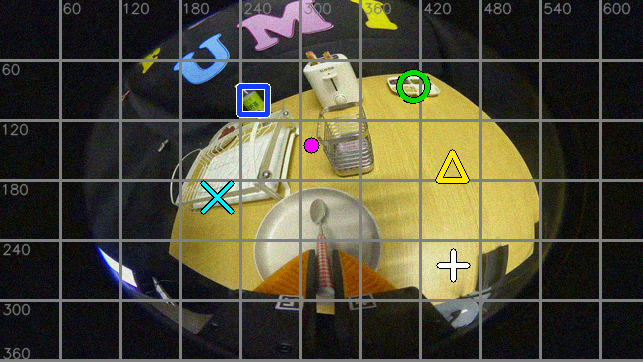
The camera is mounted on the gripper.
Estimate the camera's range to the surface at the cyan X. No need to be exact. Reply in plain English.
The estimated depth of the surface at the cyan X from the camera is 29 cm.
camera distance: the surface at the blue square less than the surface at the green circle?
Nope
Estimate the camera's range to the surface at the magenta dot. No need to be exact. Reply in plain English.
Seen from the camera, the surface at the magenta dot lies at a depth of 35 cm.
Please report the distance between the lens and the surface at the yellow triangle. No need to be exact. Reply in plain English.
The distance from the camera to the surface at the yellow triangle is 21 cm.
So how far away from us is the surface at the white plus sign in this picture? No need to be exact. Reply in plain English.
By my estimate, the surface at the white plus sign is 14 cm from the camera.
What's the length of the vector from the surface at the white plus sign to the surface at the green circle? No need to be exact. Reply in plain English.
The surface at the white plus sign and the surface at the green circle are 50 cm apart.
